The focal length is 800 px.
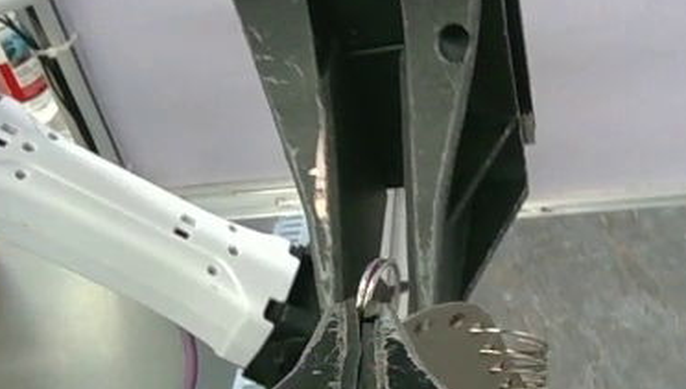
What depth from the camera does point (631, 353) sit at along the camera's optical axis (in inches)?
21.59

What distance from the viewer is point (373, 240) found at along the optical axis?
0.217m

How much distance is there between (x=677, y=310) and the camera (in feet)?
1.872

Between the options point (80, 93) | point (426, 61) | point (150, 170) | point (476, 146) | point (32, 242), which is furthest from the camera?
point (150, 170)

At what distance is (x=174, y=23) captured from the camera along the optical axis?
0.699 m

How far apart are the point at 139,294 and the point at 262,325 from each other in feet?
0.228

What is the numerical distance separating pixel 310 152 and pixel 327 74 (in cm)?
2.0

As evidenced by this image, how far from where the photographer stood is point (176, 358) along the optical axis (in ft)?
2.047

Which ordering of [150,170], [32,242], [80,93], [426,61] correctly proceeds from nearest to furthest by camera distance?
[426,61]
[32,242]
[80,93]
[150,170]

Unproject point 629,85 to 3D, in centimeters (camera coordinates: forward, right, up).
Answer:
(69.0, 25.0, 9.4)

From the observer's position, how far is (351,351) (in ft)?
0.382

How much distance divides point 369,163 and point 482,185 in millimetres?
33

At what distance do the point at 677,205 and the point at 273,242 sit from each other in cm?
38.0

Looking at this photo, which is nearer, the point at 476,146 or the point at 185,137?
the point at 476,146

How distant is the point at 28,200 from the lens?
40.7cm

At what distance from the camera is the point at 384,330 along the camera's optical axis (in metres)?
0.128

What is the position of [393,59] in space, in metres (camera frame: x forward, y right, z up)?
(0.217, 0.014, 0.036)

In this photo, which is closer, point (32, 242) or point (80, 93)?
point (32, 242)

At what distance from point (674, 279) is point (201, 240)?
0.369 m

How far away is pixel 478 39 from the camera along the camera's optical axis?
0.676ft

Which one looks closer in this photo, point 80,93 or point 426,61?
point 426,61

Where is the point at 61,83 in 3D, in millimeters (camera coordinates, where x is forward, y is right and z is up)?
(718, -248, 97)

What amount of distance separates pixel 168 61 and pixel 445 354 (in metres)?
0.595
